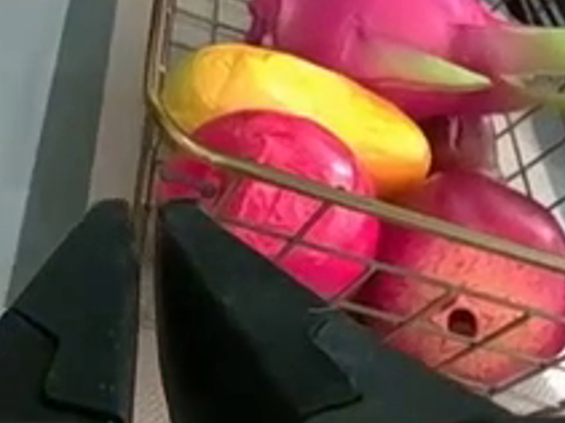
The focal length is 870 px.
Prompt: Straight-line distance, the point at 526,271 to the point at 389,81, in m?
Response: Estimated: 0.098 m.

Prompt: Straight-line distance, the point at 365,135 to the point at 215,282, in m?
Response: Estimated: 0.293 m.

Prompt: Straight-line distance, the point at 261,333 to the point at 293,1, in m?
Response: Estimated: 0.351 m.

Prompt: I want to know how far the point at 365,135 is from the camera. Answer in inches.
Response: About 14.6 in from the camera.

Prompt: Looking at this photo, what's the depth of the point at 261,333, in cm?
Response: Looks like 7.4 cm.

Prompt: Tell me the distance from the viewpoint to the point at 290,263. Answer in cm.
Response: Maybe 30.3 cm.

